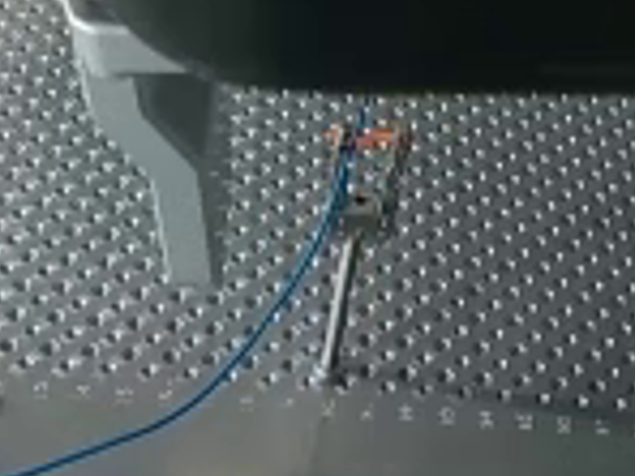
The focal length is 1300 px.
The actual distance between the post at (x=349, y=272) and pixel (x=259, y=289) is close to 10.1 centimetres.
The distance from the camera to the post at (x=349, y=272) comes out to 60.8 centimetres.
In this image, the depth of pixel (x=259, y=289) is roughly 69.7 centimetres.
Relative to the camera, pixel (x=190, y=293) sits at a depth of 68.8 centimetres.
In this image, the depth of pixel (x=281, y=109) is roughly 79.7 centimetres.
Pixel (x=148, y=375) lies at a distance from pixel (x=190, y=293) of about 5.6 centimetres.
